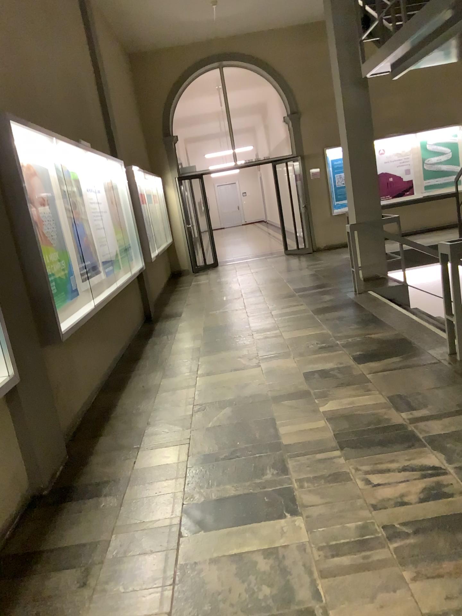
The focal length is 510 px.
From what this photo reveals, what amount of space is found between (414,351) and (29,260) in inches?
119

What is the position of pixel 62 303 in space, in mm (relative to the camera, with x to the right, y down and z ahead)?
(-1280, 15, 3906)

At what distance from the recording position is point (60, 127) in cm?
490

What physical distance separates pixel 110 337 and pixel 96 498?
7.68 ft

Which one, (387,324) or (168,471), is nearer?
(168,471)

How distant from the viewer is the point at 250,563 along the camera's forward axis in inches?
82.8

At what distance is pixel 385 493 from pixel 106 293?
3.15 metres

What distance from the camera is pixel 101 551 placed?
2.34 m

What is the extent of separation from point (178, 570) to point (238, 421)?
141 centimetres

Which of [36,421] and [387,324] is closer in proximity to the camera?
[36,421]

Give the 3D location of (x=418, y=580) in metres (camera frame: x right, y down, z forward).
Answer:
(0.69, 1.02, 1.88)

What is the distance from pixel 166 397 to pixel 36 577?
1.95m

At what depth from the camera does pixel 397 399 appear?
3.37m

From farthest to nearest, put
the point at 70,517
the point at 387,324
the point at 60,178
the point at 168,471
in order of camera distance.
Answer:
the point at 387,324, the point at 60,178, the point at 168,471, the point at 70,517

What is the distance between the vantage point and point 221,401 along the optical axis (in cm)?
385

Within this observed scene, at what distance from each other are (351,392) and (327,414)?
364 mm

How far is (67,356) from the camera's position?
3684 millimetres

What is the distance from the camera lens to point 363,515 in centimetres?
227

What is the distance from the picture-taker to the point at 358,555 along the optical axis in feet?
6.68

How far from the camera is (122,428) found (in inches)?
144

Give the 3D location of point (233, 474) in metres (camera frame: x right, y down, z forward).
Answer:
(0.02, 0.95, 2.81)

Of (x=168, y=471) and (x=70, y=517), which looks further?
(x=168, y=471)

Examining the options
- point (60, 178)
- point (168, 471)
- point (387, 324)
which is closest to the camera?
point (168, 471)
